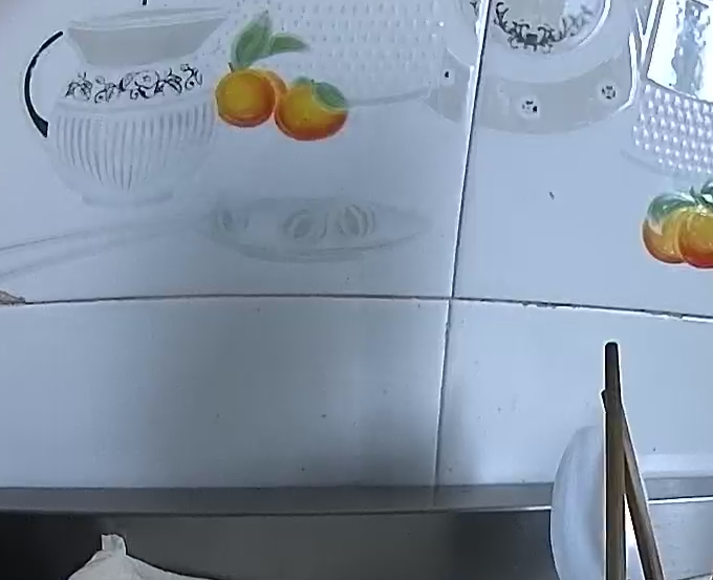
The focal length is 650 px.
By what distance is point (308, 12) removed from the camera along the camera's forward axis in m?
0.297

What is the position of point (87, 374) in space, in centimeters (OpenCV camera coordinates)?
(-15.2, 3.8, 33.6)

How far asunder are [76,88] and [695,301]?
0.361 metres

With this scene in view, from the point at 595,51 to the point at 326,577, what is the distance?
31.7 centimetres

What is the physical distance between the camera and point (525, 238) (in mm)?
327

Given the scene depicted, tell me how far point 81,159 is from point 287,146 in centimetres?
10.9

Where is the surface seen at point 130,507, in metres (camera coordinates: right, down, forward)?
(-0.131, 0.109, 0.329)

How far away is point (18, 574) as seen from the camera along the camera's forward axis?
0.323 m

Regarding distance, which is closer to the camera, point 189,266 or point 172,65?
point 172,65

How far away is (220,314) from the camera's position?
33.2 centimetres

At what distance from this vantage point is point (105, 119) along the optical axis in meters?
0.305

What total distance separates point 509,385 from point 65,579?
0.284m

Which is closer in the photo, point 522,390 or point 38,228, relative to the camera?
point 38,228

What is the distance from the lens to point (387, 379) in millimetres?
343

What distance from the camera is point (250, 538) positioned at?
1.081 ft

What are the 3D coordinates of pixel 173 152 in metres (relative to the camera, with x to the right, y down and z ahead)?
(-0.094, -0.071, 0.311)

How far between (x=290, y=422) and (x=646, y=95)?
25.8 centimetres

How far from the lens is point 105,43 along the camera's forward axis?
296mm

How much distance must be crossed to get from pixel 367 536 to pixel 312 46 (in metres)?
0.254

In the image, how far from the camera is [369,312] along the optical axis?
33.4cm
